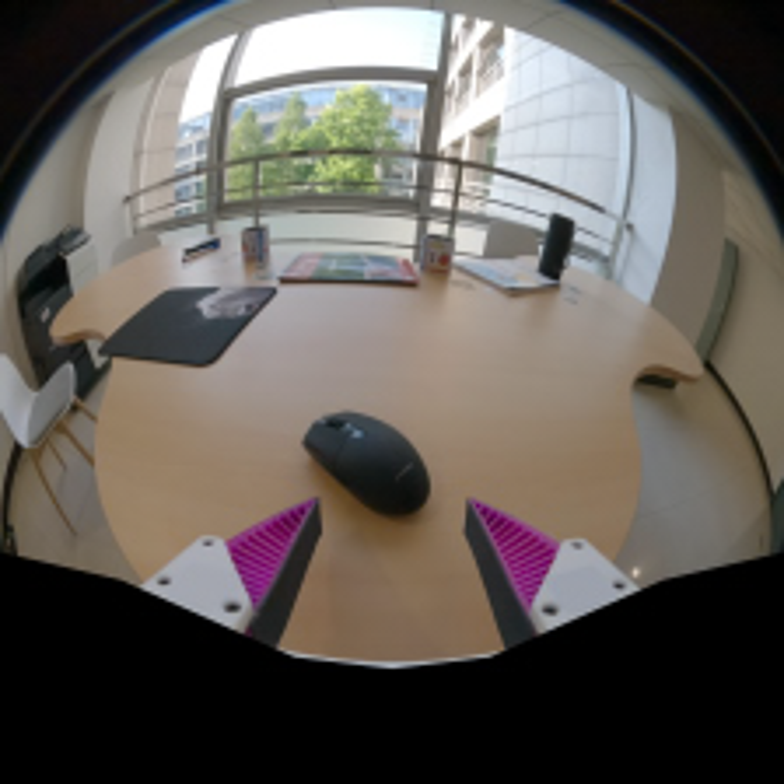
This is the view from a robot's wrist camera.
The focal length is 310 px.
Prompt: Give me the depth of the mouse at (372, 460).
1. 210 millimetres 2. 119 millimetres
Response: 1.

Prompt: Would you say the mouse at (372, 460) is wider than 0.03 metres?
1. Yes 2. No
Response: 1.

